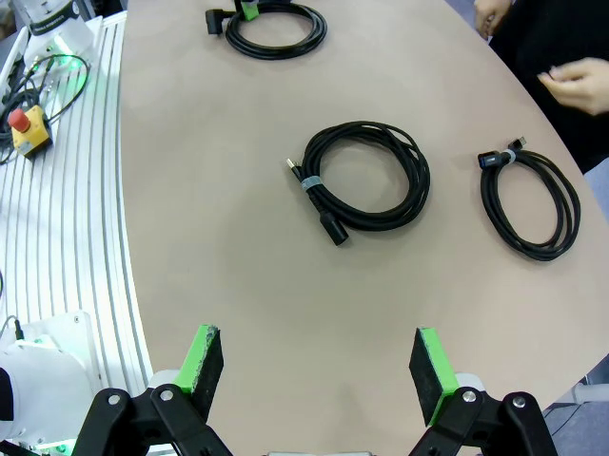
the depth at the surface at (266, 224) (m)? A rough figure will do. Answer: 0.34
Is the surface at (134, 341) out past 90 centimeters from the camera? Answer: no
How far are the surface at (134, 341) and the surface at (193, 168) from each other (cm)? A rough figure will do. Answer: 26
